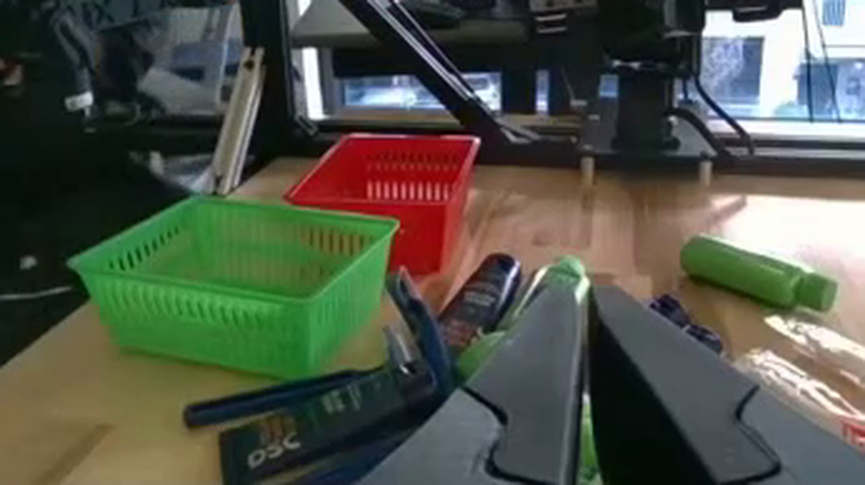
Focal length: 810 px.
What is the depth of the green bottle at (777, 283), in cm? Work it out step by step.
Actual span ~ 10.0 cm
Endpoints: (682, 252), (834, 302)
Span in the image = sqrt((834 - 682)**2 + (302 - 252)**2) = 160 px
Depth = focal length * actual span / span in the image = 810 * 10.0 / 160 = 50.6 cm
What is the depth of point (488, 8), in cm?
119.3
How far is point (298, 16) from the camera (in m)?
0.775
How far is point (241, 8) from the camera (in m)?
0.747
